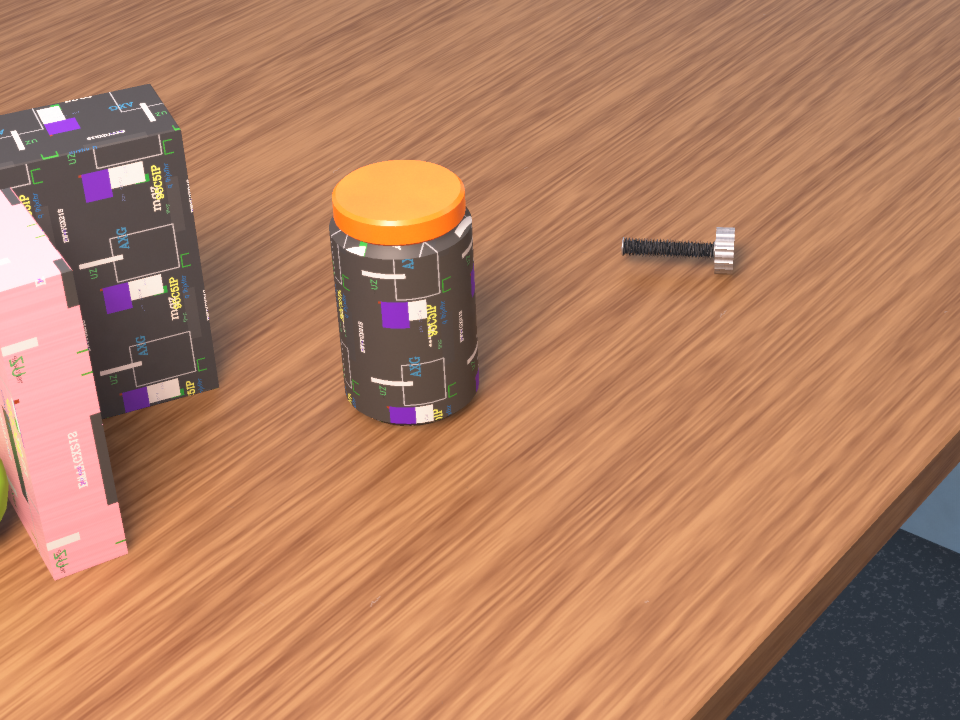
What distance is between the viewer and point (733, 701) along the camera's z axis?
0.81 m

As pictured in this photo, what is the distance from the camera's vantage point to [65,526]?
2.807ft

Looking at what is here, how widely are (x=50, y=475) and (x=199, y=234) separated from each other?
340 millimetres

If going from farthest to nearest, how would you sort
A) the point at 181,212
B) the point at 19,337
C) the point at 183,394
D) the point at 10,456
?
the point at 183,394 > the point at 181,212 > the point at 10,456 > the point at 19,337

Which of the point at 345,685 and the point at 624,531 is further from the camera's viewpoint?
the point at 624,531

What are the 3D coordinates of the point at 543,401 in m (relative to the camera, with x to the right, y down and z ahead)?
(0.035, 0.023, 0.979)

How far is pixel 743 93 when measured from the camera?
1.29 metres

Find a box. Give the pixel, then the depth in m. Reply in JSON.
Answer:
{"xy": [120, 238], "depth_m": 0.926}

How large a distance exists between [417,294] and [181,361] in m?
0.16

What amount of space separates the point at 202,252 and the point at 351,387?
0.21 metres

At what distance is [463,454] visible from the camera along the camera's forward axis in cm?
94.2

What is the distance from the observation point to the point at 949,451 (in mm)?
945

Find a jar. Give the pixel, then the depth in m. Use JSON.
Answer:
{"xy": [405, 291], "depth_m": 0.908}

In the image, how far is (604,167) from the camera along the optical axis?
1.20m

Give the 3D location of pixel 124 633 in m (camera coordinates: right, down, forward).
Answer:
(-0.170, 0.130, 0.836)

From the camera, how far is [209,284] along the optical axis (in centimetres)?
109.5

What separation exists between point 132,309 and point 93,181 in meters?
0.08

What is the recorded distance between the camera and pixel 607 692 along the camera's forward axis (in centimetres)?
79.3

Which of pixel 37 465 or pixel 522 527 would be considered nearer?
pixel 37 465
